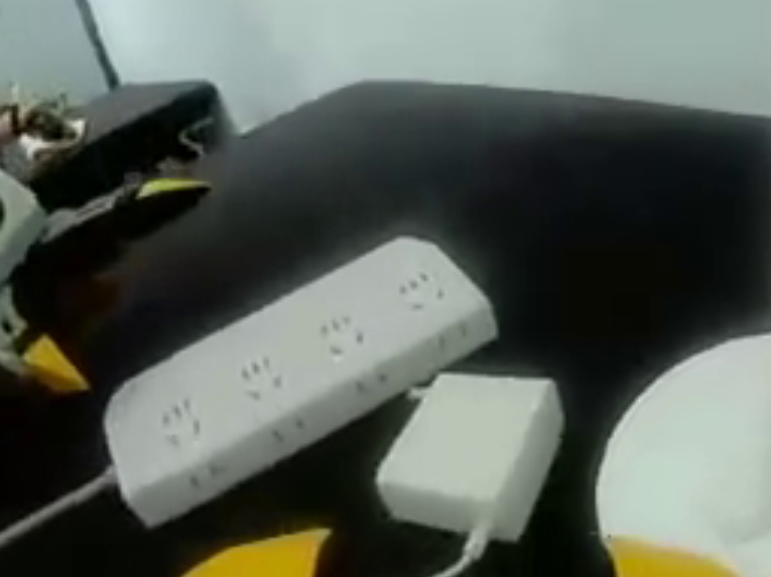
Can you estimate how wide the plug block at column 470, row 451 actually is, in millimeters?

57 millimeters

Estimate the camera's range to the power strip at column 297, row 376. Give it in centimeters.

28.4 centimeters

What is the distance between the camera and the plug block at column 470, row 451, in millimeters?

224 millimeters

